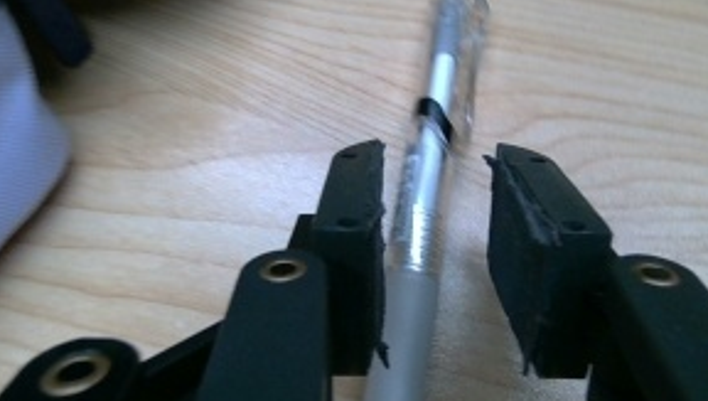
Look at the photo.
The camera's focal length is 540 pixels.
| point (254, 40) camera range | 0.150 m |
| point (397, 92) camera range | 0.138 m |
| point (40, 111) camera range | 0.122 m |
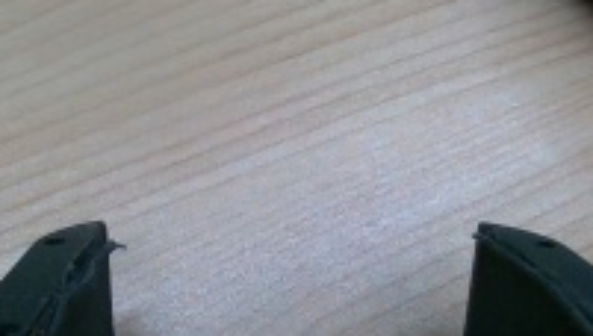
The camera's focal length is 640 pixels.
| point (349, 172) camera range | 0.128 m |
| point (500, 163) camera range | 0.132 m |
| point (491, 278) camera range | 0.087 m |
